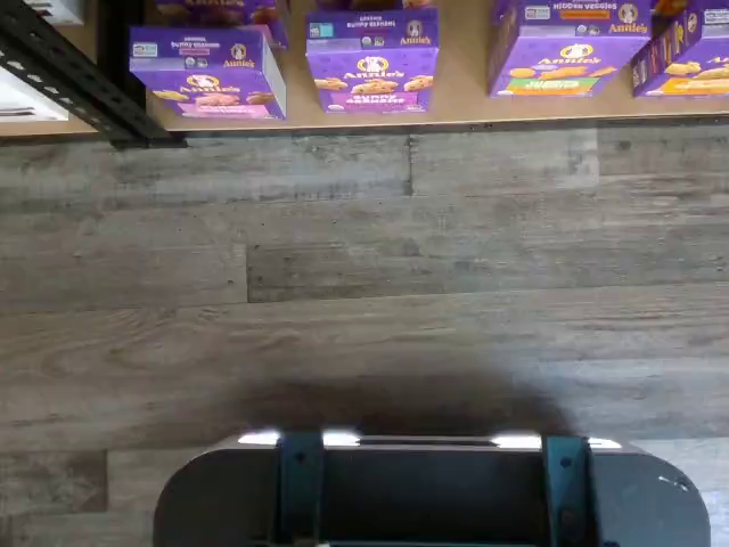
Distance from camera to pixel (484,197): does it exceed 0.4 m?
Yes

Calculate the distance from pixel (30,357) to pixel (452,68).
~0.705 m

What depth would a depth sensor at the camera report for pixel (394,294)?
~0.963 m

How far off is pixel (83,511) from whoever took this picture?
~0.952 m

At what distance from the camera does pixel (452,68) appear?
~0.914 m

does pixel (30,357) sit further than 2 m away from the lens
No

